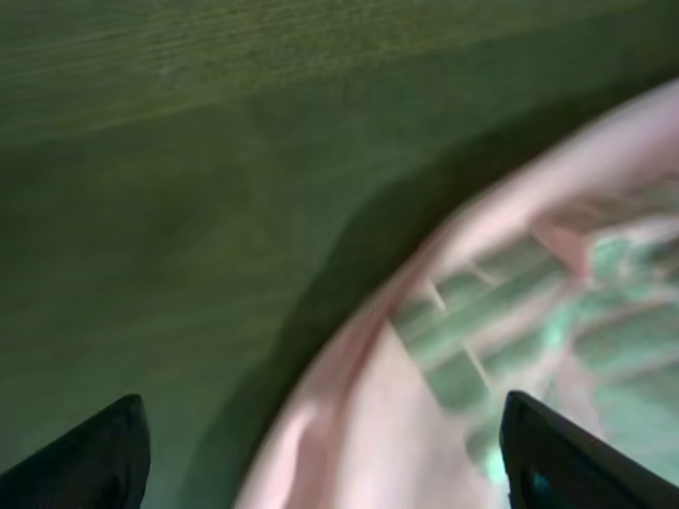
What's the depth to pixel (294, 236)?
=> About 167 millimeters
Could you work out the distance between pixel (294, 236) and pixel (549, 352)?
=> About 101 millimeters
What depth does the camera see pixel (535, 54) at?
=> About 181 millimeters
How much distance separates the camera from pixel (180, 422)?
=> About 161 millimeters
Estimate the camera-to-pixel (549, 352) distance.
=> About 166 millimeters
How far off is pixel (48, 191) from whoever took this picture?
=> About 155 millimeters
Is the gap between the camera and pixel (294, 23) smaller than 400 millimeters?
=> Yes
